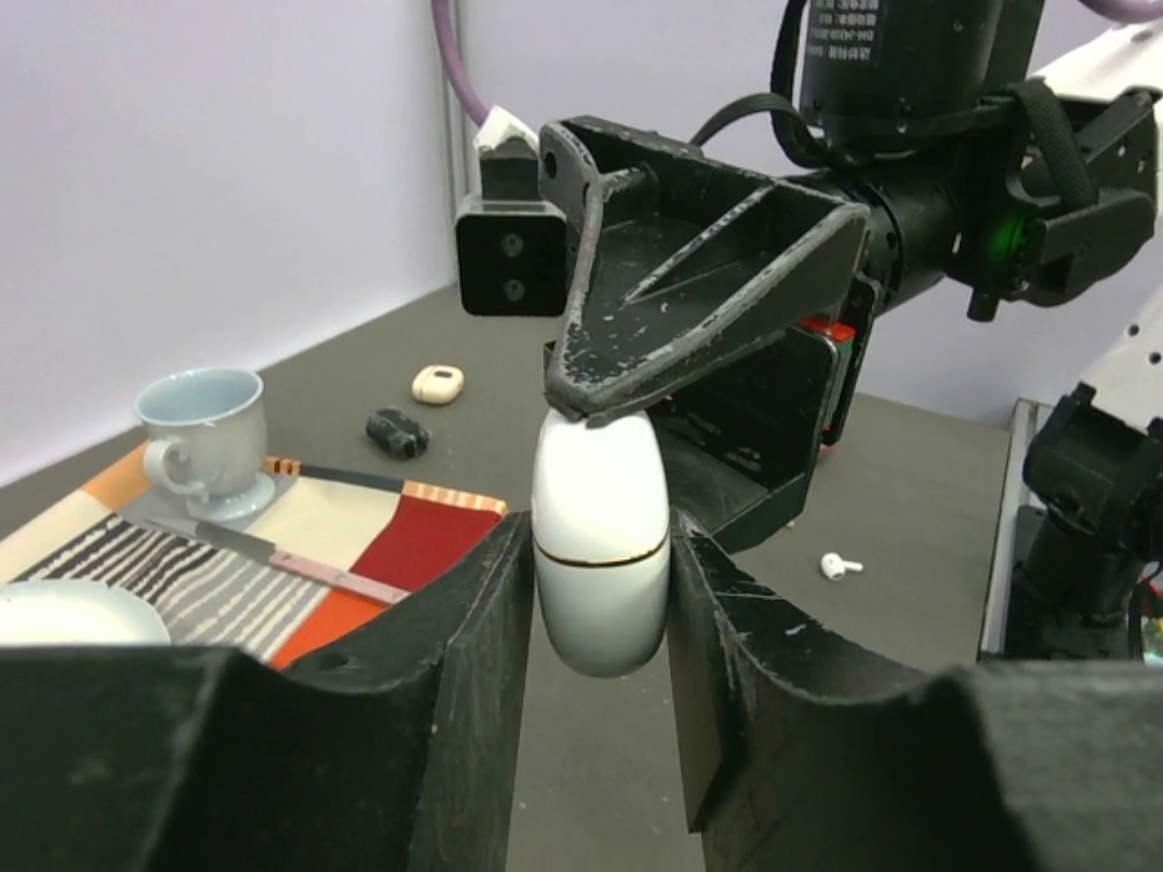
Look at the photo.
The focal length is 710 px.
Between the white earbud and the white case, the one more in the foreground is the white case.
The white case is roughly 0.9 inches across.
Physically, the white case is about 1.7 inches in length.
